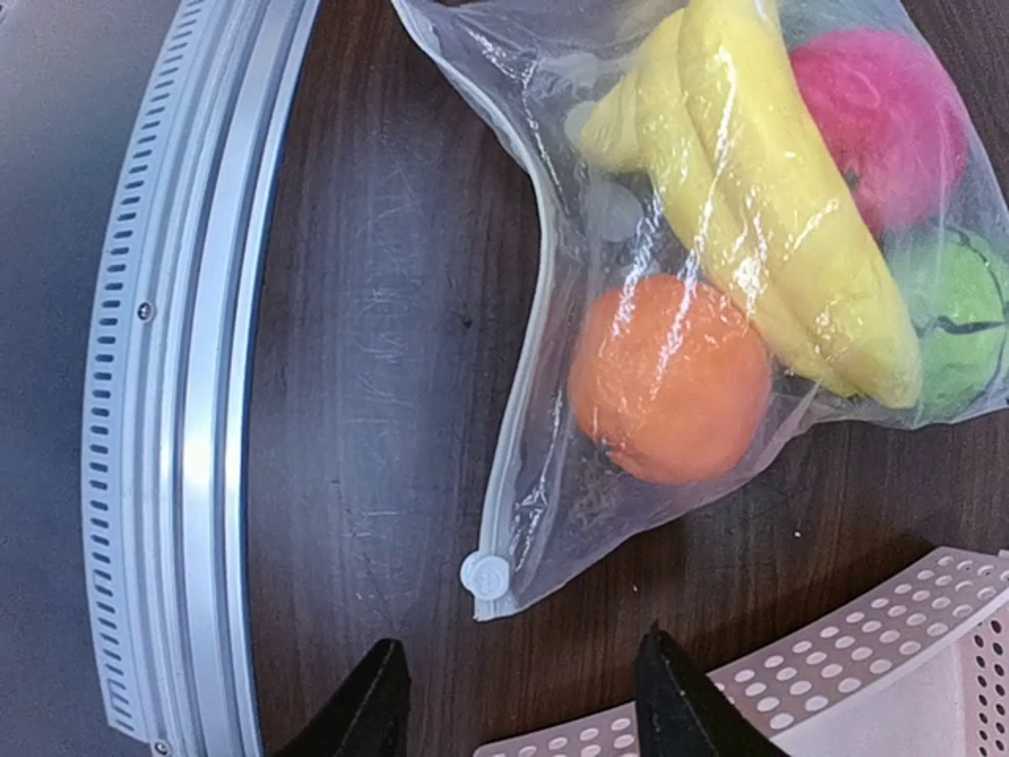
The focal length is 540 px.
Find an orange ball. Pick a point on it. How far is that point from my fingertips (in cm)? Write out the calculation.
Where the fingertips would meet: at (521, 661), depth ≈ 9.2 cm
Orange ball: at (670, 371), depth ≈ 15.9 cm
Ahead = object depth − fingertip depth = 15.9 − 9.2 = 6.7 cm
Right of the fingertips ≈ 4.7 cm
Down from the fingertips ≈ -5.6 cm
Straight-line distance = √(ahead² + right² + down²) = √(6.7² + 4.7² + (-5.6)²) = 9.9 cm
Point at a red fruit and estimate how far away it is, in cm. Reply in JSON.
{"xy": [885, 103], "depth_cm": 12.9}
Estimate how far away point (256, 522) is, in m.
0.244
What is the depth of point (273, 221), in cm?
25.8
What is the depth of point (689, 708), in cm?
6.4
